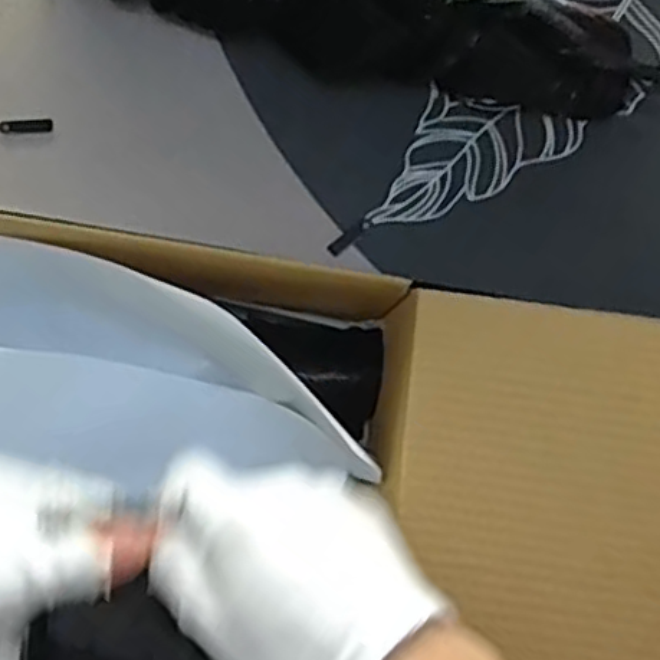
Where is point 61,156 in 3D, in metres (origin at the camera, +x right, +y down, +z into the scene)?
(-0.135, -0.087, 0.409)

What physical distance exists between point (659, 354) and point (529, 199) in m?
0.097

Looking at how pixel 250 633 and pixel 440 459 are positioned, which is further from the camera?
pixel 440 459

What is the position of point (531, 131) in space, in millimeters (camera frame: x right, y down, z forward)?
(104, -103, 441)

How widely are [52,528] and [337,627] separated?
12.0cm

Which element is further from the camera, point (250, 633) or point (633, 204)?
point (633, 204)

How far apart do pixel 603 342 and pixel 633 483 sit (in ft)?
0.218

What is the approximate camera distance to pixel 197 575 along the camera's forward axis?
0.306 metres

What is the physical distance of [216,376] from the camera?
0.442 meters

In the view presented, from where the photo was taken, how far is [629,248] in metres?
0.438

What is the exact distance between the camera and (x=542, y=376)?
41.6 cm

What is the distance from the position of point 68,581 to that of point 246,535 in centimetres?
7.3

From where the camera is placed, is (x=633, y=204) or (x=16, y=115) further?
(x=633, y=204)

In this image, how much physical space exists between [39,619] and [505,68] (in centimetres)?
33.6

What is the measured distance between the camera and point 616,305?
431mm

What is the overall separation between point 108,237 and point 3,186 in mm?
60

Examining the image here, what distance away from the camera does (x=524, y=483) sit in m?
0.405

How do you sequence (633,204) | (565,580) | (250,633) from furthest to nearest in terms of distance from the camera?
(633,204) > (565,580) > (250,633)

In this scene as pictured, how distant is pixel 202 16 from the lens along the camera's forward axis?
1.356ft

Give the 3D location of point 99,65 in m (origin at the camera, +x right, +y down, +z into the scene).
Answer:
(-0.117, -0.135, 0.415)

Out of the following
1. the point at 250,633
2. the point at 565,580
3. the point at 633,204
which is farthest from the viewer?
the point at 633,204

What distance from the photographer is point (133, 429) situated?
0.432 meters

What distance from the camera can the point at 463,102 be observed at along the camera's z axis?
43.8 cm
